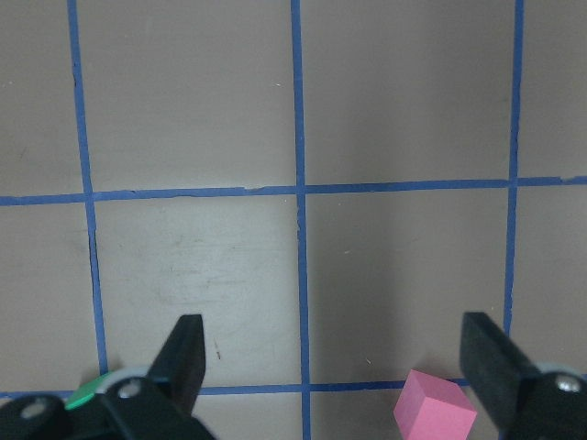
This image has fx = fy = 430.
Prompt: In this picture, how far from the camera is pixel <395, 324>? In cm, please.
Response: 50.4 cm.

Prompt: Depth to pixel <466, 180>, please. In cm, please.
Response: 48.2 cm.

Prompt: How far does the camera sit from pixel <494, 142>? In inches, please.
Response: 18.8 in.

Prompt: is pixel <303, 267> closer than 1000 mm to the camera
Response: Yes.

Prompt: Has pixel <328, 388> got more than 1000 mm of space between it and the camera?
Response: No.

